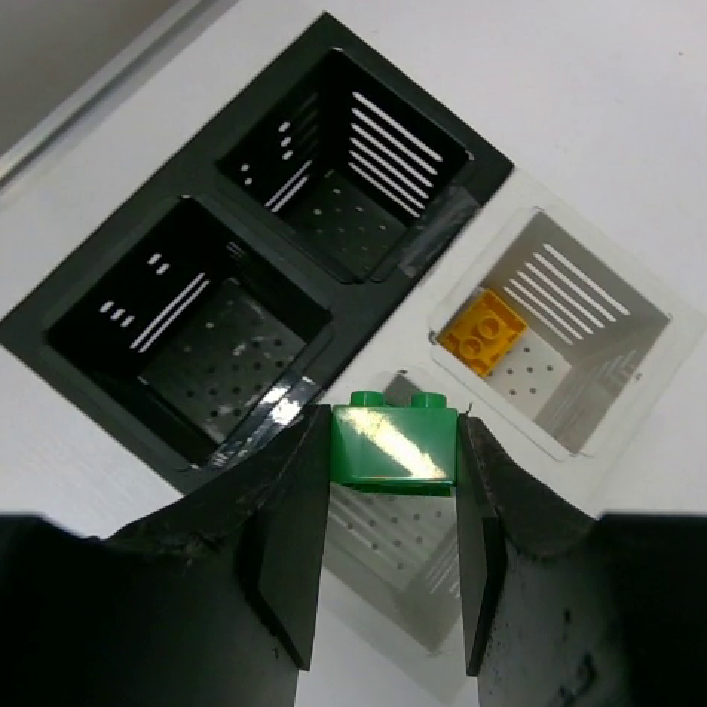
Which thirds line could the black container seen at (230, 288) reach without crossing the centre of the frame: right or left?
left
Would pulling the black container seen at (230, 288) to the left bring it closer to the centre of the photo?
no
